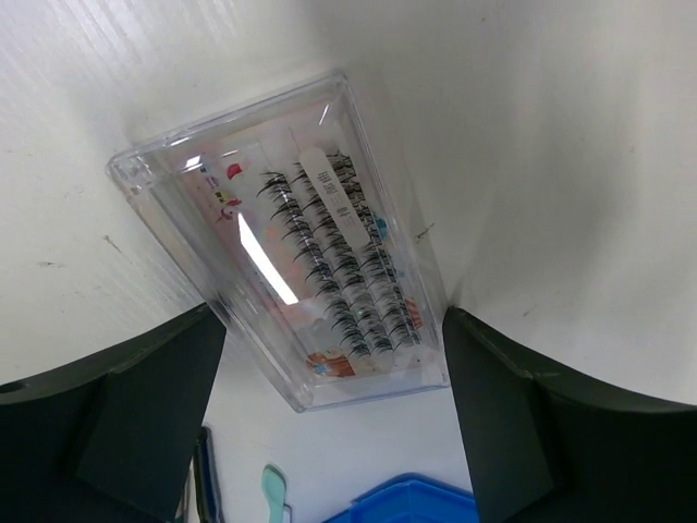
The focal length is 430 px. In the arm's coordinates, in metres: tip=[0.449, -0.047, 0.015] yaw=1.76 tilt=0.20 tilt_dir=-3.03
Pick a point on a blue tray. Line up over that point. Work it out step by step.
Blue tray: pixel (412, 498)
Going straight down, the gripper lands at: (331, 313)
Gap right in the image ≈ 0.039 m
Gap up in the image ≈ -0.127 m
Image right, in the arm's axes = (cos(yaw), sin(yaw)) = (cos(1.76), sin(1.76)) = (-0.188, 0.982)
Image up, in the arm's axes = (-sin(yaw), cos(yaw)) = (-0.982, -0.188)
Move = gap right × image right + gap up × image up = 0.039 × (-0.188, 0.982) + (-0.127) × (-0.982, -0.188) = (0.117, 0.062) m
Target = tip + move = (0.449, -0.047) + (0.117, 0.062) = (0.566, 0.015) m
Distance to move = √(0.117² + 0.062²) = 0.132 m
Lined up before moving (within 0.02 m)? 0.132 ≥ 0.02, so no
